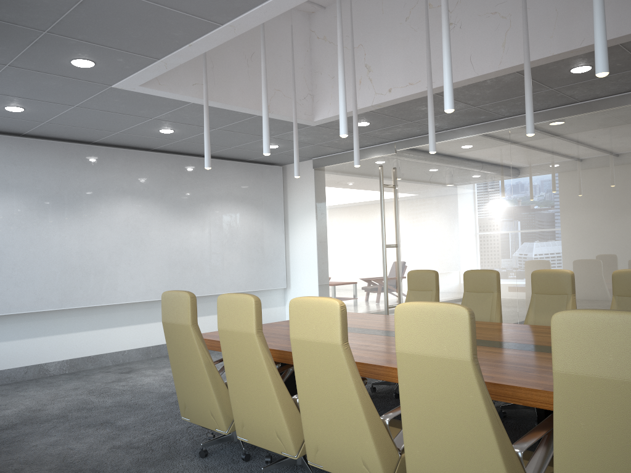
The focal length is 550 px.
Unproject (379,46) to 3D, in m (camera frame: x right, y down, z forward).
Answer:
(0.79, -2.36, 6.77)

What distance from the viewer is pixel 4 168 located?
297 inches

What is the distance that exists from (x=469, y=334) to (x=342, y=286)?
7.64 metres

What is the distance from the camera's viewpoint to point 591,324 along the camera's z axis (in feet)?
7.05

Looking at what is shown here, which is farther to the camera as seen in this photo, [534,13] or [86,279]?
[86,279]

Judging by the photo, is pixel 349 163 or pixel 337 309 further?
pixel 349 163

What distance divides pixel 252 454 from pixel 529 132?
363cm

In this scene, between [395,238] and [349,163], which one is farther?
[349,163]

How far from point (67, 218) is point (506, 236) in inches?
254

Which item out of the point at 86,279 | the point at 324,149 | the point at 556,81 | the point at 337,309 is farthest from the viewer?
the point at 324,149

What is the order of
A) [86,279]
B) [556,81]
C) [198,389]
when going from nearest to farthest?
[198,389]
[556,81]
[86,279]

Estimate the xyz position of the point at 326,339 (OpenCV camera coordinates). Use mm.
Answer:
(63, 599, 3173)

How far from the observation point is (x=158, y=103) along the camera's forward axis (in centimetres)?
646

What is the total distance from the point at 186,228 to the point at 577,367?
806 cm

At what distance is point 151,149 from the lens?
9.21 meters

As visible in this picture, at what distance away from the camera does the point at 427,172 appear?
29.0ft

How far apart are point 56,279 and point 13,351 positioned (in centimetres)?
114

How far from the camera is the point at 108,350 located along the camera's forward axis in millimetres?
8647

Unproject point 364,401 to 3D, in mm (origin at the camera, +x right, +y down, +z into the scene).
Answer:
(281, 950, 3136)

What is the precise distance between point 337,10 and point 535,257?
4701mm

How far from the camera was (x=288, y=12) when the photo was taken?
289 inches

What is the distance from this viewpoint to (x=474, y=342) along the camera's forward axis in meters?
2.55

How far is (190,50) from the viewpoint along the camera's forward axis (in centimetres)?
482
